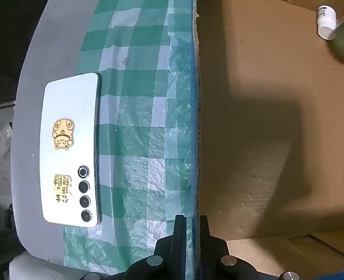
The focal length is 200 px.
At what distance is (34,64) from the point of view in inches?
8.47

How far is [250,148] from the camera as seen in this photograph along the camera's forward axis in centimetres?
17.9

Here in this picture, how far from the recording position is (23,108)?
0.684 feet

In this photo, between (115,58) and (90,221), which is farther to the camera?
(115,58)

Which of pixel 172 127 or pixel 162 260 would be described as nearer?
pixel 162 260

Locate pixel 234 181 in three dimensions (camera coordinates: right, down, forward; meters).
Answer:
(0.057, 0.038, 0.177)

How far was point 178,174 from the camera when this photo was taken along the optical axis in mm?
181

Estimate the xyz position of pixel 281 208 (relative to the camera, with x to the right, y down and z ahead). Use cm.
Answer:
(10.8, 6.4, 17.0)

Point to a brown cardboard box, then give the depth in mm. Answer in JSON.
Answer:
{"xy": [296, 130], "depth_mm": 177}

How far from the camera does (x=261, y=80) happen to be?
0.186 metres

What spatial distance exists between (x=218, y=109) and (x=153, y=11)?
143 millimetres

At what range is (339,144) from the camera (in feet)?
0.559

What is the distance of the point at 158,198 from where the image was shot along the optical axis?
181mm

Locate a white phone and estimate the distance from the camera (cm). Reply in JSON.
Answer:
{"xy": [71, 150], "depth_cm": 18.9}

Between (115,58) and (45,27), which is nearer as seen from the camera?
(115,58)

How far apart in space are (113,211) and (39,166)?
10.6 centimetres

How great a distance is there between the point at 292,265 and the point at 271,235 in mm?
60

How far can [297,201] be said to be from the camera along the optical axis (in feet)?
0.554

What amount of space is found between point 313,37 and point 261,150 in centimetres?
17.3
